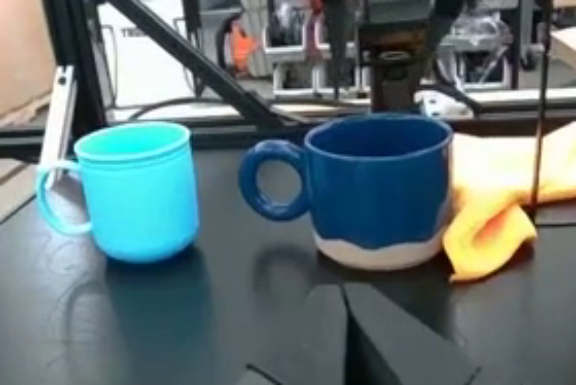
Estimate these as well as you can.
Q1. For the handle at (x=268, y=151) to reach the location of the dark blue mug at (x=369, y=161), what distances along the camera's left/right, up/down and forward/back are needed? Give it in cm.
A1. Right: 6.7 cm, then down: 1.2 cm, then back: 7.8 cm

Q2. Which direction, right or left, gets the light blue mug at (x=132, y=165) over to the dark blue mug at (x=369, y=161)?
A2. Right

Q3. Does the dark blue mug at (x=369, y=161) measure less than 5 cm in width?
A3. No

